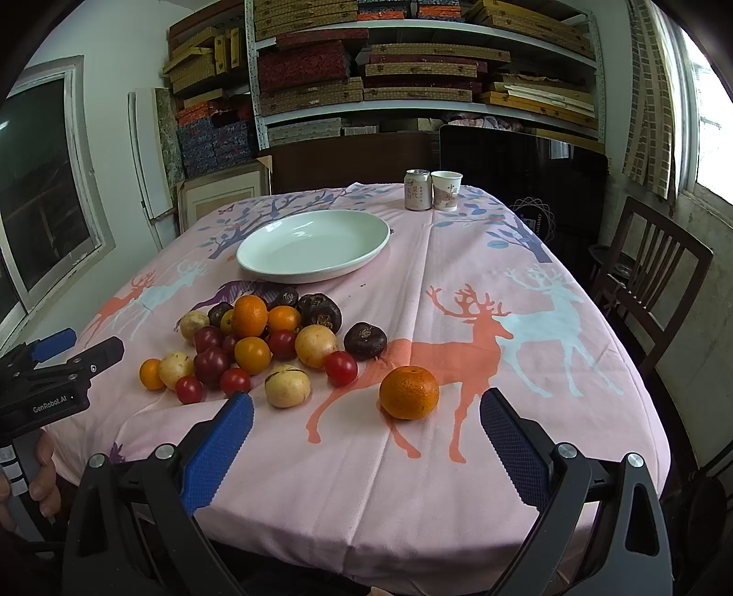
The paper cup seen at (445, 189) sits 57 cm from the camera.
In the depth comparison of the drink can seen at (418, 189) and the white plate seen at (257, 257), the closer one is the white plate.
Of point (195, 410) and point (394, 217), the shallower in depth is point (195, 410).
